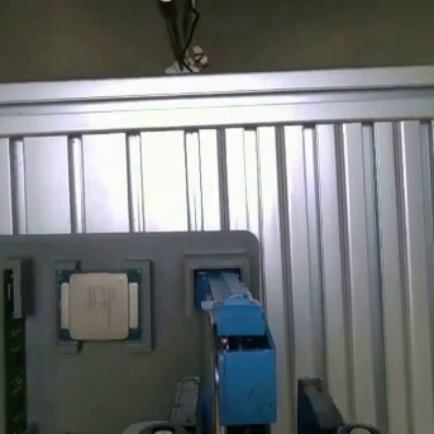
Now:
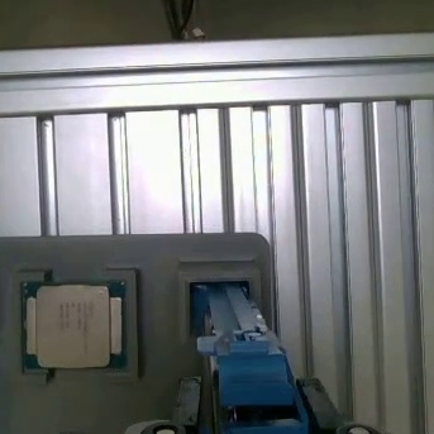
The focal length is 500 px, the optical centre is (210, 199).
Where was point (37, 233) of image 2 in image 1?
[67, 231]
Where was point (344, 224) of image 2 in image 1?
[320, 224]
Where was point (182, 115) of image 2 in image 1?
[187, 134]
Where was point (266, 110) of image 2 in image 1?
[255, 130]
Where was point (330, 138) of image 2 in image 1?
[308, 153]
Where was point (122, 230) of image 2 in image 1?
[137, 229]
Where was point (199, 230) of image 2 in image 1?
[200, 229]
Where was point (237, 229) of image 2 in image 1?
[231, 228]
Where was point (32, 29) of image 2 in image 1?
[40, 43]
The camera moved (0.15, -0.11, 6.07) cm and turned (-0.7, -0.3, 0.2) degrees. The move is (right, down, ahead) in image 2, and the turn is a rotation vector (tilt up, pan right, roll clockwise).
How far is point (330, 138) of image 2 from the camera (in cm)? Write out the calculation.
Match in image 1: (308, 153)
Lens distortion: small
Corrected for the turn = (308, 153) rotated by (0.7, 0.3, -0.2) degrees = (311, 146)
Disparity in x = 311 − 330 = -19 px
Pixels from centre = 311 − 210 = 101 px
Depth = (focal length × move right − pixels from centre × move ahead) ÷ disparity = (500 × 0.15 − 101 × 6.07) ÷ (-19) = (75 − 613.07) ÷ (-19) = -538.07 ÷ (-19) = 28.3 cm
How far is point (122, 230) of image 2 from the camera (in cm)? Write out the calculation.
Match in image 1: (137, 229)
Lens distortion: small
Corrected for the turn = (137, 229) rotated by (0.7, 0.3, -0.2) degrees = (140, 223)
Disparity in x = 140 − 122 = 18 px
Pixels from centre = 140 − 210 = -70 px
Depth = (focal length × move right − pixels from centre × move ahead) ÷ disparity = (500 × 0.15 − (-70) × 6.07) ÷ 18 = (75 − (-424.9)) ÷ 18 = 499.9 ÷ 18 = 27.8 cm
